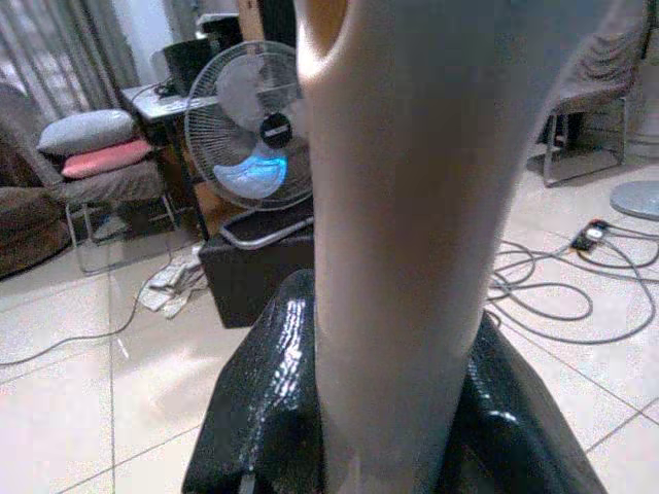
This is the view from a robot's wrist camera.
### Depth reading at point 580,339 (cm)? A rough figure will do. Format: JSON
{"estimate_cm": 104}

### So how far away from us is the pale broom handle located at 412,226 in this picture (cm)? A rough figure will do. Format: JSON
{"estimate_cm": 6}

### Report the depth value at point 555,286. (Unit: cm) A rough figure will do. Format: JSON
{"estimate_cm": 121}

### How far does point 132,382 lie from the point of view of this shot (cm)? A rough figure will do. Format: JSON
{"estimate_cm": 112}

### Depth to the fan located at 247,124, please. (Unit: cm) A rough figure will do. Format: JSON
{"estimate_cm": 104}

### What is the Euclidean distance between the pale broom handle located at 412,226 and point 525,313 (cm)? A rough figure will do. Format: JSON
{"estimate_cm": 120}

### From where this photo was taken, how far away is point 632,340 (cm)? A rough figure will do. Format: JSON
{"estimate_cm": 102}

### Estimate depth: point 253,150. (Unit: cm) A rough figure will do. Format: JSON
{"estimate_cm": 107}

